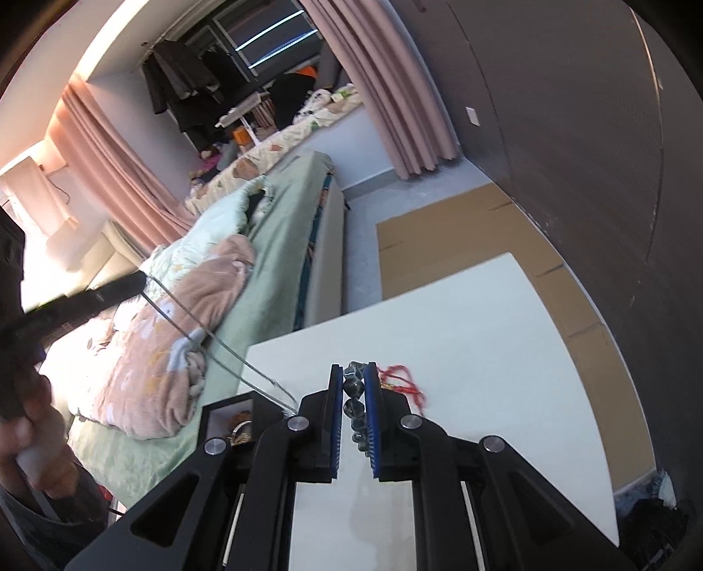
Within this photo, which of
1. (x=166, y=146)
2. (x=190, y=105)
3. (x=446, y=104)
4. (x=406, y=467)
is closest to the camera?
(x=406, y=467)

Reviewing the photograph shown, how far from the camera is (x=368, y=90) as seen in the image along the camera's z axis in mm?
1187

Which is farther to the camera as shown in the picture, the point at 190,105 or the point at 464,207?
the point at 190,105

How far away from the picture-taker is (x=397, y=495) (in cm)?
18.9

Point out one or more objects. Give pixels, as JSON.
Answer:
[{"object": "window", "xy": [267, 35]}]

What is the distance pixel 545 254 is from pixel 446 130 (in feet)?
3.277

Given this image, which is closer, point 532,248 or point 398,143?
point 532,248

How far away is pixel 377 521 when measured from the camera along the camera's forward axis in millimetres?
176

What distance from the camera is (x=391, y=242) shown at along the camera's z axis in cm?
125.9

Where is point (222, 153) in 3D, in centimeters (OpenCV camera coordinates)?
(-116.2, -121.5, 206.9)

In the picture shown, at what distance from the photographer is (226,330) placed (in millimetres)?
538

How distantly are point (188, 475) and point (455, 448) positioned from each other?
75mm

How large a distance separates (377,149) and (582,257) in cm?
135.3

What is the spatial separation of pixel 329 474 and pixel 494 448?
0.047 meters

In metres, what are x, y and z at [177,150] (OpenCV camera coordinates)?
(-1.605, -1.283, 1.921)

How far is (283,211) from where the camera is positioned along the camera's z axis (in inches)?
35.50

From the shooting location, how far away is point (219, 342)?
1.655ft

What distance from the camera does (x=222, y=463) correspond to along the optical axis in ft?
0.175
